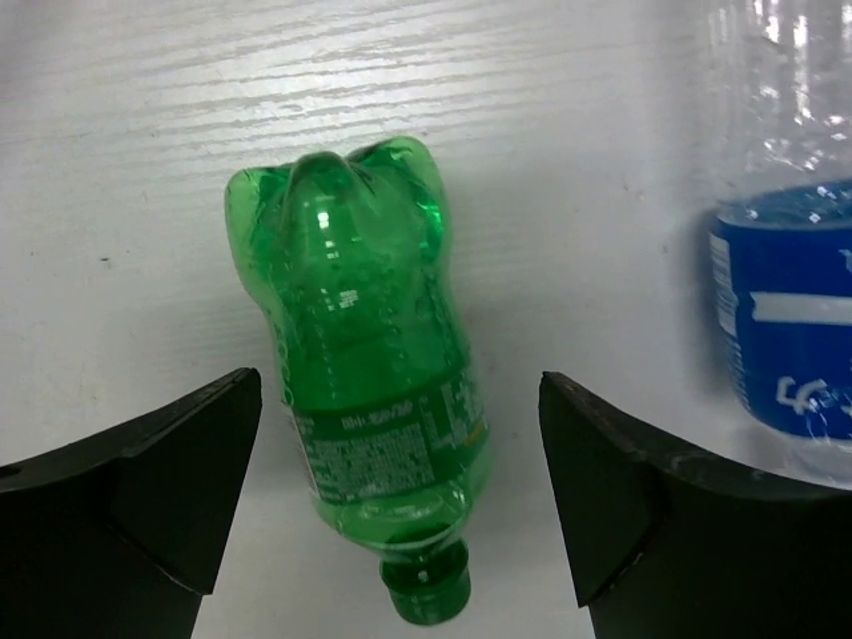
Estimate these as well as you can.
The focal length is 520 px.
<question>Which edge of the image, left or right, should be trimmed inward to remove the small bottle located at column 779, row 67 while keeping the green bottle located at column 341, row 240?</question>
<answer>right</answer>
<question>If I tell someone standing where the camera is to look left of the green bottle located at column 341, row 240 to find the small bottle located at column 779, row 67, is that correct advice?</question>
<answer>no</answer>
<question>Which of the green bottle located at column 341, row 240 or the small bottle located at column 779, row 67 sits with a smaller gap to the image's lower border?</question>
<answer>the green bottle</answer>
